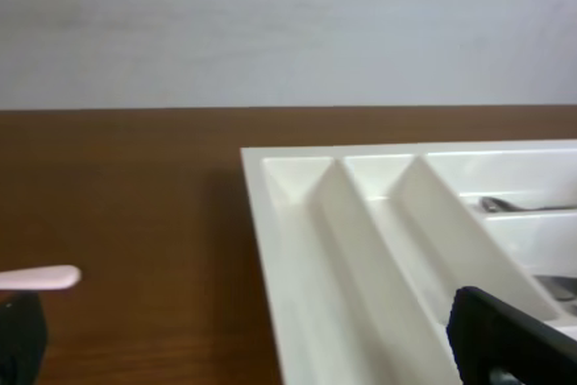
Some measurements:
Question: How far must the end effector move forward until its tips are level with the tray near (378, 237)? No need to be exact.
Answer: 192 mm

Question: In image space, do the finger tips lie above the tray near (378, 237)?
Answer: No

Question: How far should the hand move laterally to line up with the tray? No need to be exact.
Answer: Right: 96 mm

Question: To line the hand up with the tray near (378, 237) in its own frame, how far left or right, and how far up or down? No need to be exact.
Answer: Right: 96 mm; down: 121 mm

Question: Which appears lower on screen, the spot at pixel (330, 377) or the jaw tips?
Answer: The spot at pixel (330, 377)

